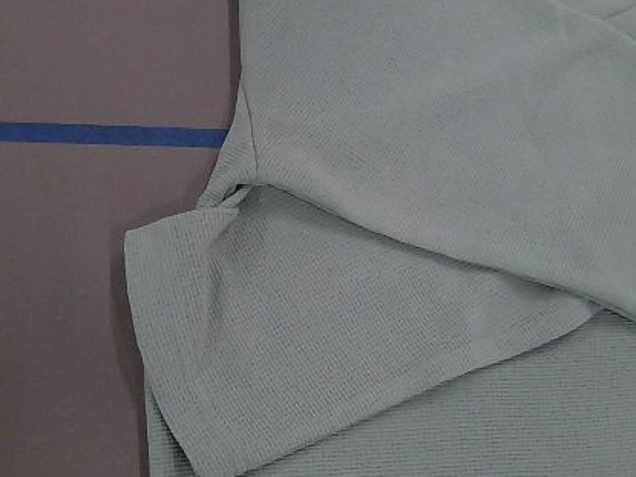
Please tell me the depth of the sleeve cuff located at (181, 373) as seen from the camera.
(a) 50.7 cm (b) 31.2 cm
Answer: (b) 31.2 cm
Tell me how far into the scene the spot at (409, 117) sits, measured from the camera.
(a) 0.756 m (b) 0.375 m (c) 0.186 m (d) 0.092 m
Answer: (b) 0.375 m
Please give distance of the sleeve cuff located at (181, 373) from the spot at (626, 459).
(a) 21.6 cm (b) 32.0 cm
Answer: (a) 21.6 cm
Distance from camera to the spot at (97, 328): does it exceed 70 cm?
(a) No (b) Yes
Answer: (a) No
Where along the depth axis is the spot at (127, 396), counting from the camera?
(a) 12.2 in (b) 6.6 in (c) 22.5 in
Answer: (a) 12.2 in
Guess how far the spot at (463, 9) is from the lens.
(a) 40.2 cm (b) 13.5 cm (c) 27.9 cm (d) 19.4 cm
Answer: (a) 40.2 cm
